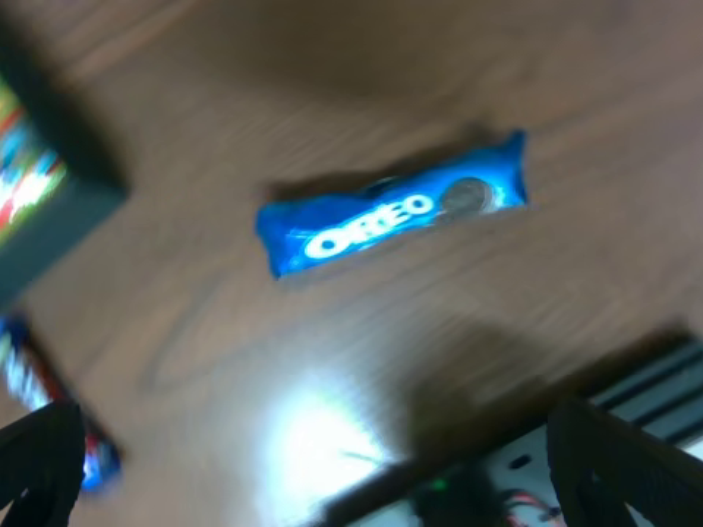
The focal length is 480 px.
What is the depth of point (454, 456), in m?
0.35
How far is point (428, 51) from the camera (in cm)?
34.3
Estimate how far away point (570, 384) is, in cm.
33.8
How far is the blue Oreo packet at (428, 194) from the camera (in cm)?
30.9
